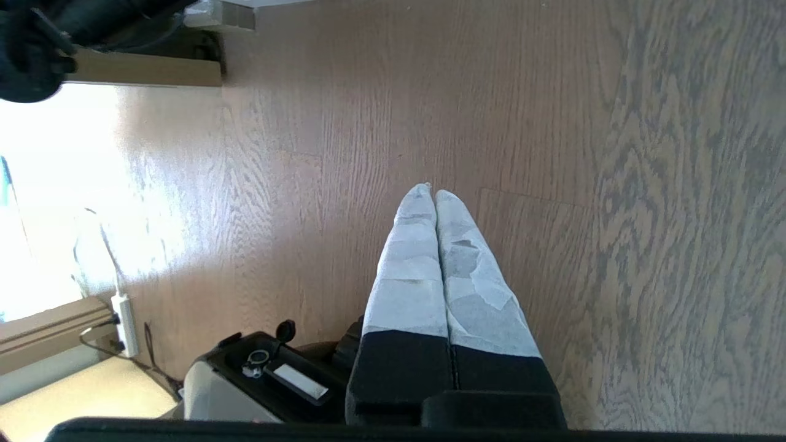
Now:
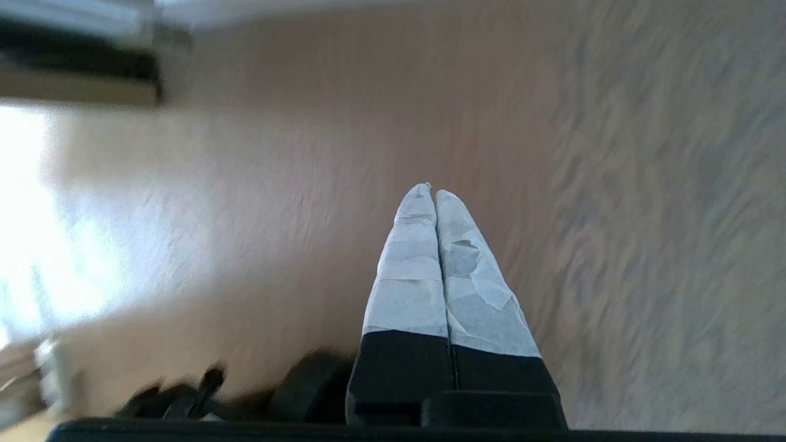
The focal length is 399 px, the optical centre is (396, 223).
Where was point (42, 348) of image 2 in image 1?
[114, 299]
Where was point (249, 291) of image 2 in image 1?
[306, 255]
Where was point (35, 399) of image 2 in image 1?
[114, 341]
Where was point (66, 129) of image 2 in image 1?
[136, 100]
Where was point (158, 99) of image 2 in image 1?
[223, 74]
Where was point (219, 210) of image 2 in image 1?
[280, 180]
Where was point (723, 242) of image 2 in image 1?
[770, 226]
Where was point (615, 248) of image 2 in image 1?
[661, 228]
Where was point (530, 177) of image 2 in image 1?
[583, 158]
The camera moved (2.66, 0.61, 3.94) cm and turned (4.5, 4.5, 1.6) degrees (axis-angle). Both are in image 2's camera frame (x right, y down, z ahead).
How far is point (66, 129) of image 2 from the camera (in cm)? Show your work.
In image 1: (136, 100)
Lens distortion: small
Corrected for the turn = (136, 100) rotated by (-4.5, -4.5, -1.6) degrees = (92, 136)
Disparity in x = 92 - 66 = 26 px
Pixels from centre = 92 - 396 = -304 px
Depth = (focal length * move right - pixels from centre * move ahead) / disparity = (399 * 2.66 - (-304) * 3.94) / 26 = (1061.34 - (-1197.76)) / 26 = 2259.1 / 26 = 86.9 cm
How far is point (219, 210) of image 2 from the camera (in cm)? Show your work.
In image 1: (280, 180)
Lens distortion: small
Corrected for the turn = (280, 180) rotated by (-4.5, -4.5, -1.6) degrees = (245, 215)
Disparity in x = 245 - 219 = 26 px
Pixels from centre = 245 - 396 = -151 px
Depth = (focal length * move right - pixels from centre * move ahead) / disparity = (399 * 2.66 - (-151) * 3.94) / 26 = (1061.34 - (-594.94)) / 26 = 1656.28 / 26 = 63.7 cm
